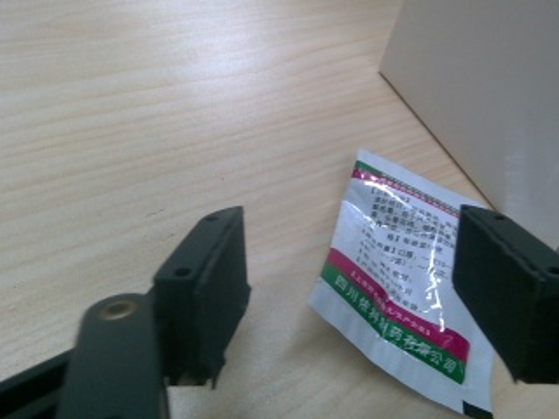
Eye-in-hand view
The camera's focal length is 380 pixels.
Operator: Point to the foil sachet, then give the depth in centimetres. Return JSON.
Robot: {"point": [399, 269], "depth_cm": 13}
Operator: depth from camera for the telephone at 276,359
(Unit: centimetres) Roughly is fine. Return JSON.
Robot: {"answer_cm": null}
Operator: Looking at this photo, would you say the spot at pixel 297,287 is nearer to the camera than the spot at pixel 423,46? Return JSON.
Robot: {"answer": true}
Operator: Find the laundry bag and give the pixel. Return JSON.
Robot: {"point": null}
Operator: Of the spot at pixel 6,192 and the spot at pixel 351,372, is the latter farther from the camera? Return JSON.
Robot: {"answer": false}
